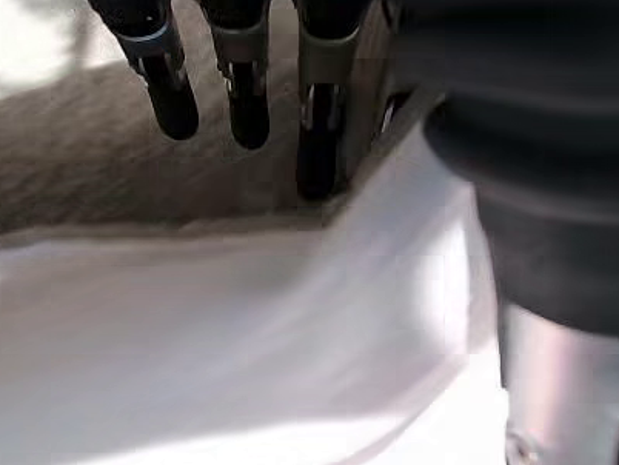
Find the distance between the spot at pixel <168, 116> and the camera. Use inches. Depth: 6 inches.
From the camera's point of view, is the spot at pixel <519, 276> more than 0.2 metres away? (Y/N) N
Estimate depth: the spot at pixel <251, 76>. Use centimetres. 16 centimetres, roughly.
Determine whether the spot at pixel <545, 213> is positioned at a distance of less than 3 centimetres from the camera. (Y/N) N
